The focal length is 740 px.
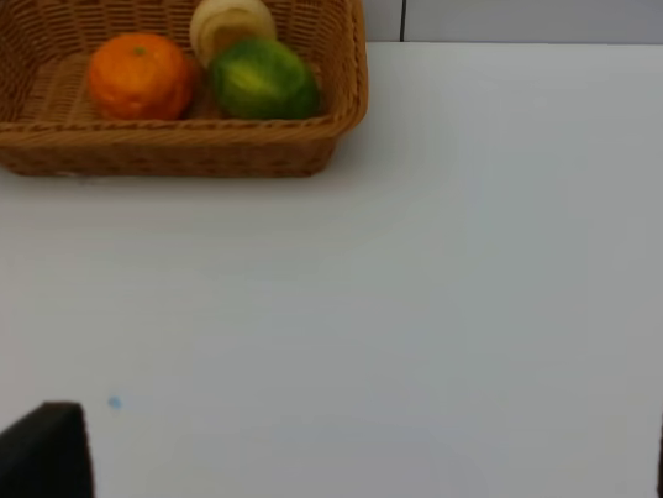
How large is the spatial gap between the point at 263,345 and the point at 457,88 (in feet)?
0.959

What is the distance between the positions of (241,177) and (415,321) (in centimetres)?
17.5

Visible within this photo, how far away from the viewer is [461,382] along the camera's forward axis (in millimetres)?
430

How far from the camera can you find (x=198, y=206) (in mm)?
527

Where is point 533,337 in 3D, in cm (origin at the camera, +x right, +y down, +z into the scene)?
(12.3, 5.4, 45.0)

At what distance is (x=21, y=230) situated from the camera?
1.684 feet

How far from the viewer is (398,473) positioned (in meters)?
0.394

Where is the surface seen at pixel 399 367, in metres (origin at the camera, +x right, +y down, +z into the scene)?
(0.040, 0.070, 0.437)

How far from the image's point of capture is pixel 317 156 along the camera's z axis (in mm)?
518

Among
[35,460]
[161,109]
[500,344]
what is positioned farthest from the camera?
[161,109]

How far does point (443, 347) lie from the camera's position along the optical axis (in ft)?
1.461

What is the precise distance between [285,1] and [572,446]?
15.53 inches

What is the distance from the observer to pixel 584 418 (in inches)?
16.28

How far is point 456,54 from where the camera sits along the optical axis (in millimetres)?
645

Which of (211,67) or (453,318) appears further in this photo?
(211,67)

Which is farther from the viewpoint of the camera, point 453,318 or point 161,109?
point 161,109

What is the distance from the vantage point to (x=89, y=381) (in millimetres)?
434

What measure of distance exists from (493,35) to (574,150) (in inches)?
5.71

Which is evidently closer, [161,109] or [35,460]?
[35,460]

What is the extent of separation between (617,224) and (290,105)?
0.241 meters

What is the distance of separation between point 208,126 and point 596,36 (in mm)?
363

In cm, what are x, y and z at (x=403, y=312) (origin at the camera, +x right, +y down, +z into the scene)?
(4.5, 3.9, 46.4)

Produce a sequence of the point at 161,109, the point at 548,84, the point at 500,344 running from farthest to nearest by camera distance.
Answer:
the point at 548,84, the point at 161,109, the point at 500,344
